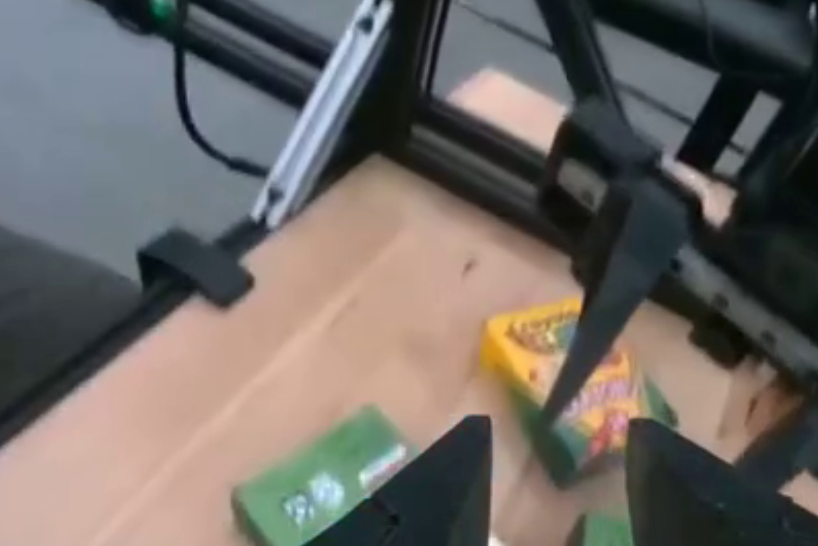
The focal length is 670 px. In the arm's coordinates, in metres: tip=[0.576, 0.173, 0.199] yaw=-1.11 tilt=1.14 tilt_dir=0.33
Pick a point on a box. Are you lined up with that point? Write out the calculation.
Box: pixel (580, 444)
Spot straight below the gripper: below the image
Gap right in the image ~ 0.074 m
Gap up in the image ~ 0.125 m
Image right, in the arm's axes = (cos(yaw), sin(yaw)) = (cos(-1.11), sin(-1.11)) = (0.445, -0.896)
Image up, in the arm's axes = (-sin(yaw), cos(yaw)) = (0.896, 0.445)
Move = gap right * image right + gap up * image up = 0.074 * (0.445, -0.896) + 0.125 * (0.896, 0.445) = (0.145, -0.011) m
Target = tip + move = (0.576, 0.173) + (0.145, -0.011) = (0.721, 0.162) m
Length of the move = sqrt(0.145**2 + (-0.011)**2) = 0.145 m
Lined up (within 0.02 m)? 0.145 >= 0.02, so no
